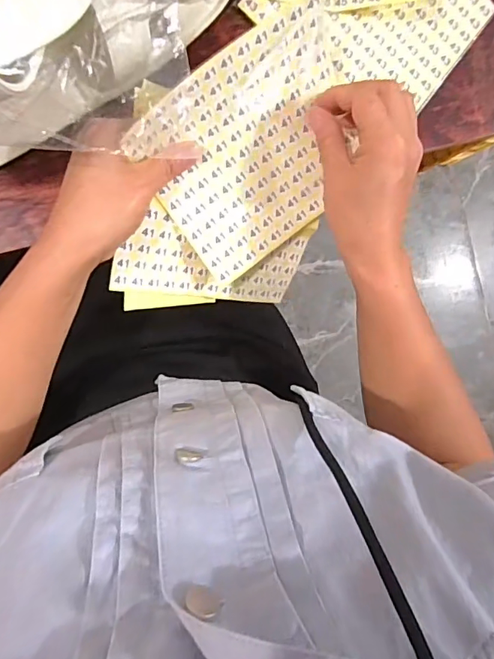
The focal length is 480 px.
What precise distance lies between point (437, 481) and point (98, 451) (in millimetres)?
188

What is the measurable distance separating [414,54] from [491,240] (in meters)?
0.869

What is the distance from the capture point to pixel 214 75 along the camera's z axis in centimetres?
32.7

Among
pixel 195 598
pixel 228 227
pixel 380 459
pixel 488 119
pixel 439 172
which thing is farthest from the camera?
pixel 439 172

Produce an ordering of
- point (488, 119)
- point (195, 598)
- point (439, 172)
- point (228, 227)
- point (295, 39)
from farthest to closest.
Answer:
point (439, 172), point (488, 119), point (228, 227), point (295, 39), point (195, 598)

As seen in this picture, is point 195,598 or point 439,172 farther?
point 439,172

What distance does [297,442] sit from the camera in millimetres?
267

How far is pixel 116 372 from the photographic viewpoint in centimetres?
45.6

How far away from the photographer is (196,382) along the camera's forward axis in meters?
0.376

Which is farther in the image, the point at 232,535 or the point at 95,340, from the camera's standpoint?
the point at 95,340

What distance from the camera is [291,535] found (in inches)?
8.65

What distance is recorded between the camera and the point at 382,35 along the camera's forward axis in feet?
1.345

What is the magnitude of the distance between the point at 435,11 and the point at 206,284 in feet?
1.011

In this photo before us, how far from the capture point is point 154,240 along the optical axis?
0.377m

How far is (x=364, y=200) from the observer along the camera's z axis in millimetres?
340

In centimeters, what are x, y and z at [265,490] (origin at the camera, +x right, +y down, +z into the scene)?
(1.0, 8.1, 24.0)

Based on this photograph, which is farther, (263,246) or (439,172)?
(439,172)

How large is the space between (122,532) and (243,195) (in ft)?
0.874

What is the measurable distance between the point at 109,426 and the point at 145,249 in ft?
0.454

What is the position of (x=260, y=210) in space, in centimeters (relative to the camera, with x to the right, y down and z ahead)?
(1.1, -9.8, 39.6)

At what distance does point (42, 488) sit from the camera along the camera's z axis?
0.812 feet

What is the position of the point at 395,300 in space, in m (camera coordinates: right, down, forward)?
(0.115, -0.022, 0.368)

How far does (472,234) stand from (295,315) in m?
0.487
